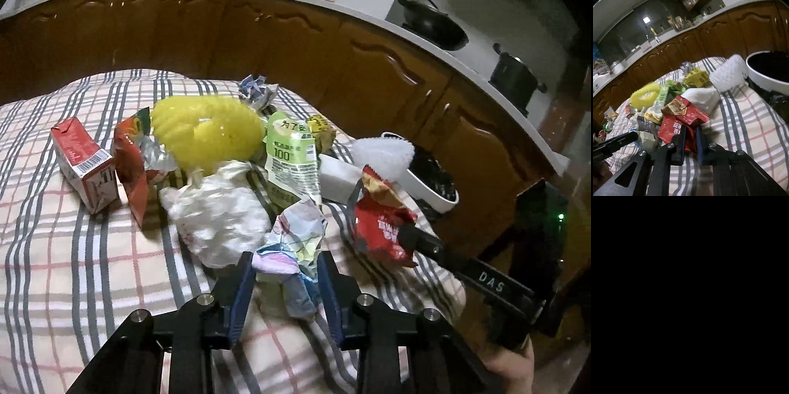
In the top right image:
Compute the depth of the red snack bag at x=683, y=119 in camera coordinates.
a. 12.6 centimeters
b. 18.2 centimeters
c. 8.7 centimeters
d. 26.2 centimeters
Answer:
a
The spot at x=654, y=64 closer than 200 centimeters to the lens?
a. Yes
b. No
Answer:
a
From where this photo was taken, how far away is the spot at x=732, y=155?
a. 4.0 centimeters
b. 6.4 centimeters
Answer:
b
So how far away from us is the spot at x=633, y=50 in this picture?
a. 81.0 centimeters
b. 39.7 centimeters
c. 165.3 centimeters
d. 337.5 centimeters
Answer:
c
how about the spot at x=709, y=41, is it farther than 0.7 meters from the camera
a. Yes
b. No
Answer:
a
